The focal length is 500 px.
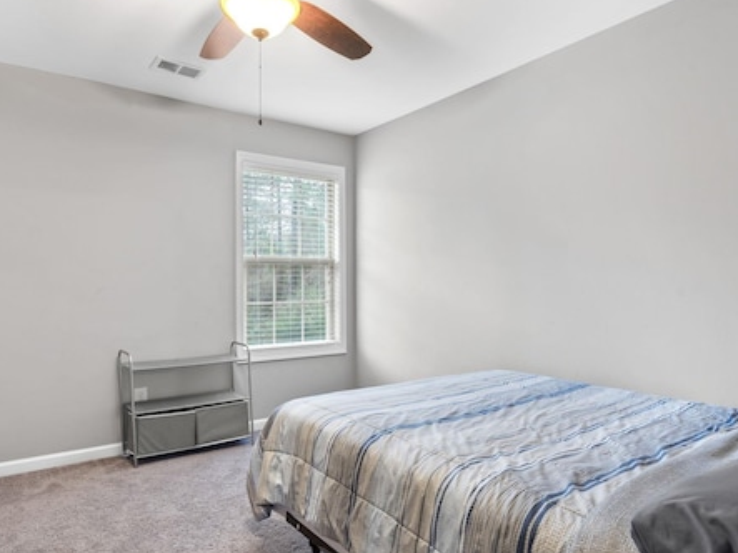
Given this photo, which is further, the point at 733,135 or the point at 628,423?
the point at 733,135

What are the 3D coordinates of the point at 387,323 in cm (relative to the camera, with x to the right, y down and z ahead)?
(15, 41, 426)

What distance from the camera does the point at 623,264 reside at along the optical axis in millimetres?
2734

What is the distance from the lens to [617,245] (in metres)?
2.77

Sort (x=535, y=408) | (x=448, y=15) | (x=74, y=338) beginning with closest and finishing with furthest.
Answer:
(x=535, y=408) → (x=448, y=15) → (x=74, y=338)

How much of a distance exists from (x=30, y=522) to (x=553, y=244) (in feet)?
10.6

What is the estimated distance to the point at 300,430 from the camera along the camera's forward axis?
1990 mm

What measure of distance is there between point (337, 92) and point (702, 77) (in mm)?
2159

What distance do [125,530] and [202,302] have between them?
1.78 m

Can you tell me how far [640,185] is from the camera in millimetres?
2678

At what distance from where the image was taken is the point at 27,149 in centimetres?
316

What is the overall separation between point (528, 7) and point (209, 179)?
2.44 metres

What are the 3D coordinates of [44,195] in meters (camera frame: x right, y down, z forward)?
(-2.09, -0.51, 3.21)

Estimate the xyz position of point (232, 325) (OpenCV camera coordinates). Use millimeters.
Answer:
(-1082, 395, 3921)

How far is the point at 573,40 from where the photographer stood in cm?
294

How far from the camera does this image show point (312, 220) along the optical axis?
175 inches

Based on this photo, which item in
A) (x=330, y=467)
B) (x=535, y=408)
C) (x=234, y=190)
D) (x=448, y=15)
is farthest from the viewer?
(x=234, y=190)

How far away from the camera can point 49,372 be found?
3.18 metres

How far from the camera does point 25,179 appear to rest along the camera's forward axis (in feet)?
10.3

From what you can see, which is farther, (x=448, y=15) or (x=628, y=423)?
(x=448, y=15)

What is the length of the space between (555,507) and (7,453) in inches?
131

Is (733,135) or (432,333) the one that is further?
(432,333)

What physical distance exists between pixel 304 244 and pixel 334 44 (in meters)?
2.23
